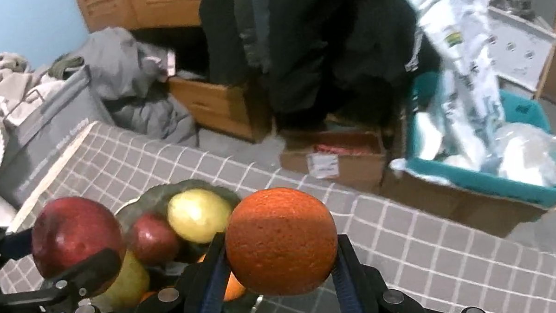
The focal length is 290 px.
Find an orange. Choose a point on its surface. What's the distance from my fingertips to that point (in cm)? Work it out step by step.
Where the fingertips would meet: at (282, 249), depth ≈ 12.9 cm
Orange: at (281, 233), depth ≈ 9.9 cm
Ahead = object depth - fingertip depth = 9.9 - 12.9 = -3.0 cm
Right of the fingertips ≈ -0.1 cm
Down from the fingertips ≈ -1.4 cm
Distance = sqrt(ahead^2 + right^2 + down^2) = sqrt((-3.0)^2 + (-0.1)^2 + (-1.4)^2) = 3.3 cm
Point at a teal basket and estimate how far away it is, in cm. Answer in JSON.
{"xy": [518, 109], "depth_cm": 50.1}
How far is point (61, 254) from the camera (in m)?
0.127
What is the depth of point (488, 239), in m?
0.285
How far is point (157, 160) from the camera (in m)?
0.449
